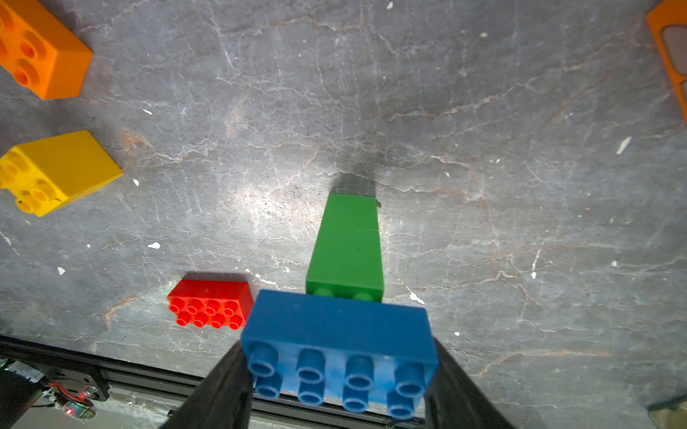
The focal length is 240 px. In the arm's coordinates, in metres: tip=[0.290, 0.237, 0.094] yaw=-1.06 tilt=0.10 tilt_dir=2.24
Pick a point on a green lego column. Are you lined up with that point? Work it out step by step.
Green lego column: at (344, 270)
Where the gripper would land: (338, 351)
Offset right in the picture: about 0.001 m
Offset up in the picture: about 0.021 m
Picture right, in the arm's axes = (cos(yaw), sin(yaw)) = (cos(-1.06), sin(-1.06)) = (0.489, -0.872)
Picture up, in the arm's axes = (-sin(yaw), cos(yaw)) = (0.872, 0.489)
Move = offset right * picture right + offset up * picture up = 0.001 * (0.489, -0.872) + 0.021 * (0.872, 0.489) = (0.019, 0.009) m
New position = tip + move = (0.290, 0.237) + (0.019, 0.009) = (0.309, 0.246) m
Distance to move = sqrt(0.019^2 + 0.009^2) = 0.021 m
Lined up (within 0.02 m)? 0.021 >= 0.02, so no
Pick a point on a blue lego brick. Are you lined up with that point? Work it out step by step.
Blue lego brick: at (351, 350)
Where the gripper would land: (338, 351)
Offset right in the picture: about 0.005 m
Offset up in the picture: about 0.018 m
Picture right, in the arm's axes = (cos(yaw), sin(yaw)) = (cos(-1.06), sin(-1.06)) = (0.489, -0.872)
Picture up, in the arm's axes = (-sin(yaw), cos(yaw)) = (0.872, 0.489)
Move = offset right * picture right + offset up * picture up = 0.005 * (0.489, -0.872) + 0.018 * (0.872, 0.489) = (0.018, 0.004) m
New position = tip + move = (0.290, 0.237) + (0.018, 0.004) = (0.308, 0.241) m
Distance to move = sqrt(0.018^2 + 0.004^2) = 0.018 m
Lined up (within 0.02 m)? 0.018 < 0.02, so yes
